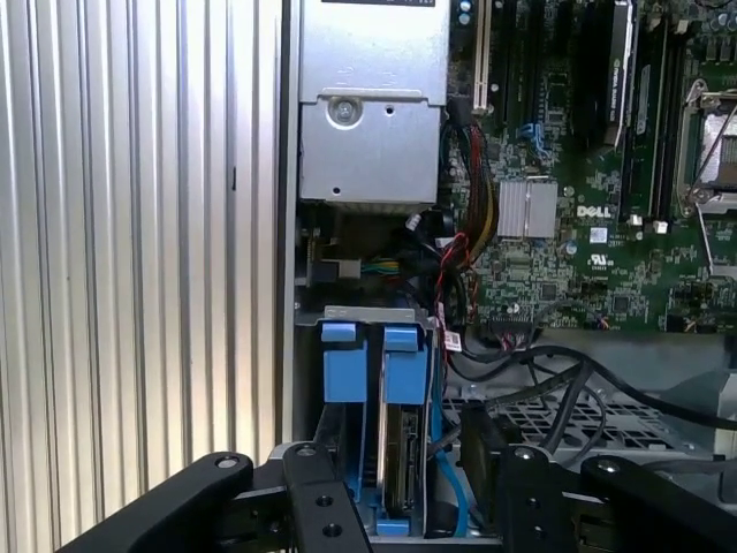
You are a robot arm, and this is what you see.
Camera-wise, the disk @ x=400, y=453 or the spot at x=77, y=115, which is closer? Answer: The disk @ x=400, y=453.
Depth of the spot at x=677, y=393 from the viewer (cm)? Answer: I'd say 31.7 centimeters.
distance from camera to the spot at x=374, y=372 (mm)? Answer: 238 millimeters.
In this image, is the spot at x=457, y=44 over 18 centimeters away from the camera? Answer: yep
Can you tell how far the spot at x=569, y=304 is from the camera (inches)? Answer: That's 14.0 inches.
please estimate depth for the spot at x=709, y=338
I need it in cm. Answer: About 36.9 centimeters.
